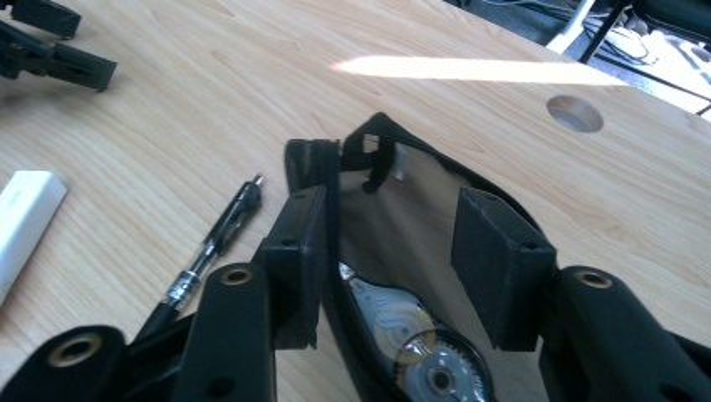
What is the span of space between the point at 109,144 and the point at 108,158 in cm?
1.2

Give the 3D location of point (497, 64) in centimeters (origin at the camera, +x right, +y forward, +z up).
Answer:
(13.8, 35.3, 13.3)

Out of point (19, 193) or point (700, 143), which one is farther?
point (700, 143)

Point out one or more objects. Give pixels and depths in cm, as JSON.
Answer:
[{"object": "black soft pouch", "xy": [394, 220], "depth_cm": 23.6}]

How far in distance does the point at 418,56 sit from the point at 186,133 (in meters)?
0.22

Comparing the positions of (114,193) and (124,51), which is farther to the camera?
(124,51)

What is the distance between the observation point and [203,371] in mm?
49

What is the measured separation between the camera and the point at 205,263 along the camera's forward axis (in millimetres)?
200

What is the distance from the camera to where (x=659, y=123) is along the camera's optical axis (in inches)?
12.80

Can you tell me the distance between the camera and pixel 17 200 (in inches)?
7.76

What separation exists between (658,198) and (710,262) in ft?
0.17

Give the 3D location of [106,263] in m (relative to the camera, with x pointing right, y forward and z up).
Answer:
(-0.138, 0.201, -0.035)

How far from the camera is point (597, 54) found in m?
1.39

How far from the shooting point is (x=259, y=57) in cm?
32.3

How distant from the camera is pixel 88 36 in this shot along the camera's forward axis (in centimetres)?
32.1

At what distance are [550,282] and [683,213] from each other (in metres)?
0.28

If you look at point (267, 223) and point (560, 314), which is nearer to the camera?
point (560, 314)

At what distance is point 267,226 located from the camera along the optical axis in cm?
22.5
